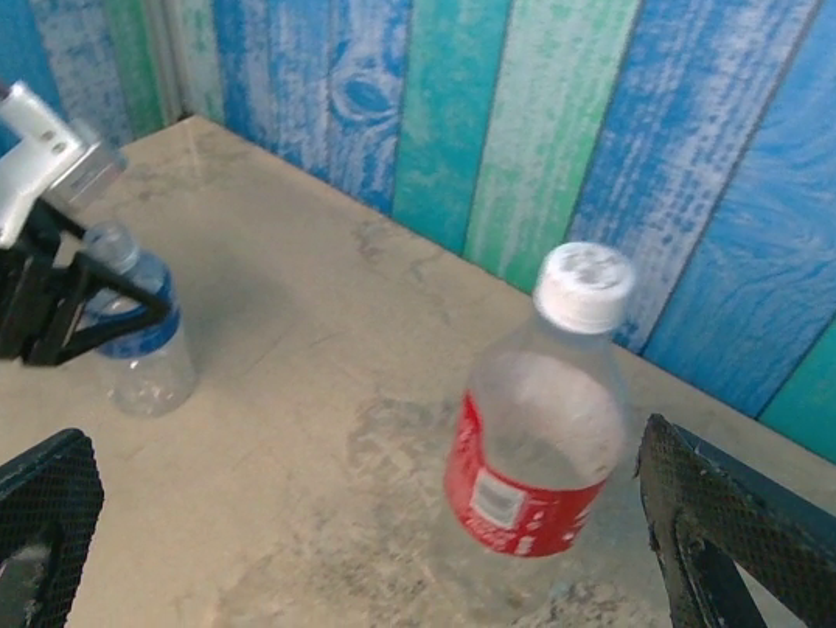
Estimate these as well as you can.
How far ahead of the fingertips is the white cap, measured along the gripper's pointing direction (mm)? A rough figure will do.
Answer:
About 105 mm.
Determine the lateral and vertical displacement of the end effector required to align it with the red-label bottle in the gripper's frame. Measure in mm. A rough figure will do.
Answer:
70 mm right, then 115 mm down.
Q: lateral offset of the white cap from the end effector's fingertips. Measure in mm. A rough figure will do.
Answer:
74 mm right.
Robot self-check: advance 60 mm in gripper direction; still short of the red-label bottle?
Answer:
Yes.
